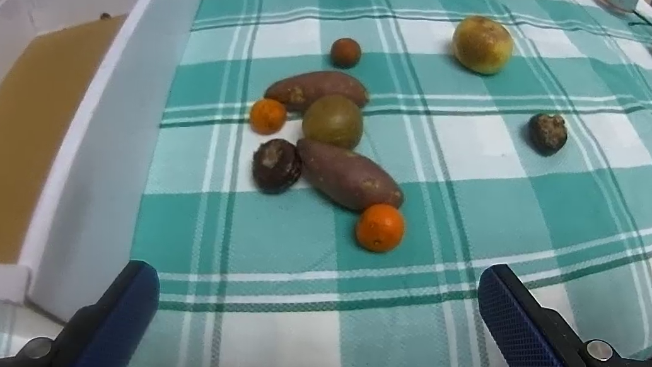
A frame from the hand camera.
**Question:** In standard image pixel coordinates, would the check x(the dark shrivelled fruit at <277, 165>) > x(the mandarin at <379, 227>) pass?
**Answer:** no

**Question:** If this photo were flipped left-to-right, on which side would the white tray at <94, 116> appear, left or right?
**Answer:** right

